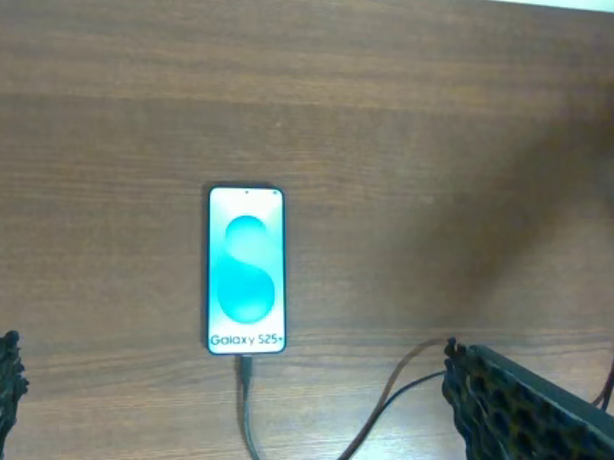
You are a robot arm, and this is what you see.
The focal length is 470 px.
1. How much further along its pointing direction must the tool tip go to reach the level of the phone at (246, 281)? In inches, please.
11.7
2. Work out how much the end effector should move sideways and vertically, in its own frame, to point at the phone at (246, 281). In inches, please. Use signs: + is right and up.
(0.1, -7.5)
